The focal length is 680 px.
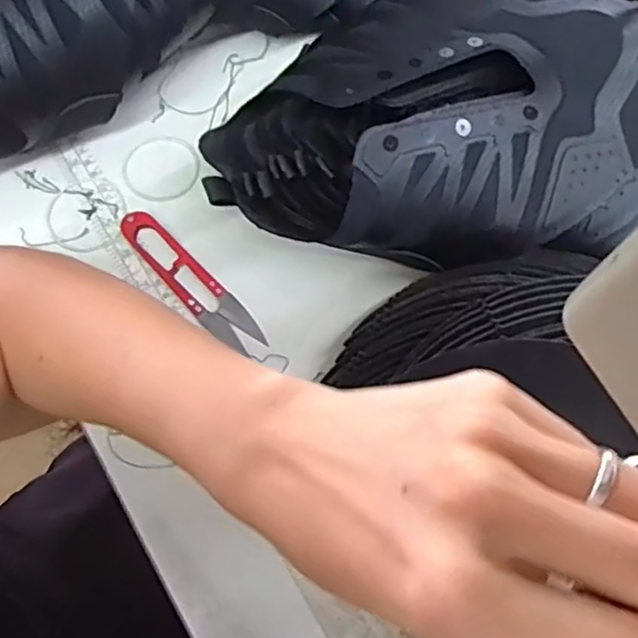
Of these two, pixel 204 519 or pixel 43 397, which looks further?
pixel 204 519

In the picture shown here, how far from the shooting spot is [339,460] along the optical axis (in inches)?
7.47

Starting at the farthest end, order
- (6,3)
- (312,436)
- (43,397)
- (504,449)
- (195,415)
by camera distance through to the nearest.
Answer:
(6,3), (43,397), (195,415), (312,436), (504,449)

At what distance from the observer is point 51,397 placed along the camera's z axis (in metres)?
0.302

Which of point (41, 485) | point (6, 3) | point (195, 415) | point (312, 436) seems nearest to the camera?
point (312, 436)

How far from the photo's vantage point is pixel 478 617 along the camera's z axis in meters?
0.147

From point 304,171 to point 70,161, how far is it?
18.0 cm

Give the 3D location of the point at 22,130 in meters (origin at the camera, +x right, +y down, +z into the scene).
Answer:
(-0.178, -0.113, 0.405)

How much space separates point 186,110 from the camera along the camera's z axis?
0.472 meters

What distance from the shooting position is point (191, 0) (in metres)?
0.406

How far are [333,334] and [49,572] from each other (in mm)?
299

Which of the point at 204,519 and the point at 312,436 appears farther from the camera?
the point at 204,519

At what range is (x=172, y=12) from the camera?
0.402m

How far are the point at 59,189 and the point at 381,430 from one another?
337 mm

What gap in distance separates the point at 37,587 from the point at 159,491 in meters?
0.193

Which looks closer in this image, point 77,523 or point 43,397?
point 43,397

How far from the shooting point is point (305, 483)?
196mm

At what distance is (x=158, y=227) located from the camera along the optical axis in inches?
17.16

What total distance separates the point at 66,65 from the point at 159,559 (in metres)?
0.283

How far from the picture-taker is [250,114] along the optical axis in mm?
403

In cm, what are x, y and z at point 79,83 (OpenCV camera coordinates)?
(-13.8, -13.5, 38.8)

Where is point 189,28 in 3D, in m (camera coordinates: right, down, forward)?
(-0.082, -0.184, 0.428)

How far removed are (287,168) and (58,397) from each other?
0.171 m
